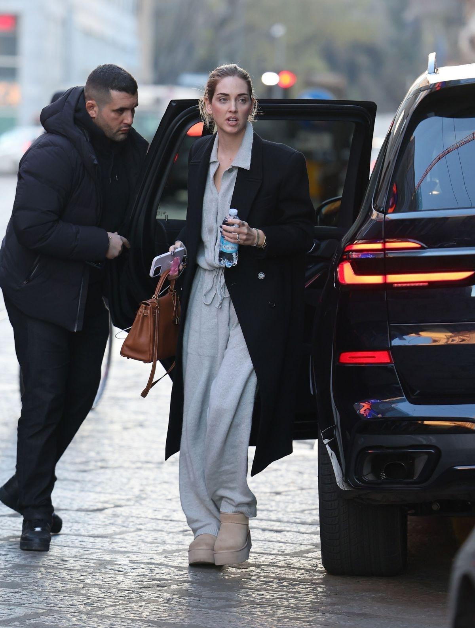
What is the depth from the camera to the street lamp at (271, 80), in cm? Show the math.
Edges: (260, 79), (279, 79)
Physical size parallel to the image plane ≈ 24.7 cm
Size in pixels = 279 - 260 = 19 px
Focal length ≈ 2180 px
Distance from the camera = focal length * physical size / size in pixels = 2180 * 24.7 / 19 = 2834.0 cm
